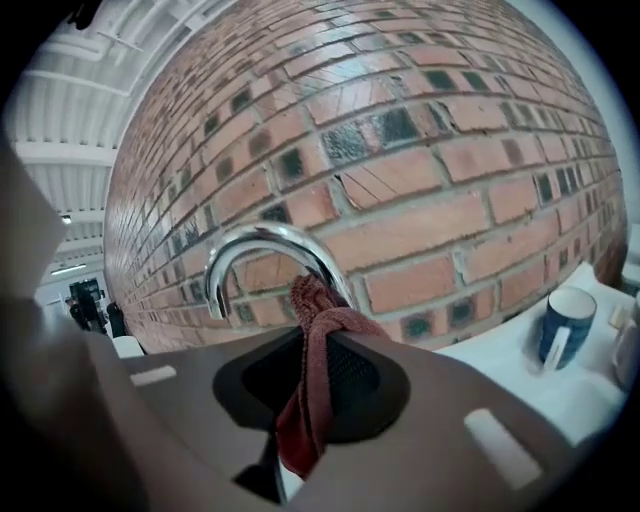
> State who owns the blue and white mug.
I can't tell who owns the mug from the photo.
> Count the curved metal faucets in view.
One faucet
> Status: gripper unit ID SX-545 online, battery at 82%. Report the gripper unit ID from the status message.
SX-545
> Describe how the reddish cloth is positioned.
It is bunched up and hanging down in front of the faucet.
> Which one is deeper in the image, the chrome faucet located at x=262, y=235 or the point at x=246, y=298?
The farther one is the point at x=246, y=298.
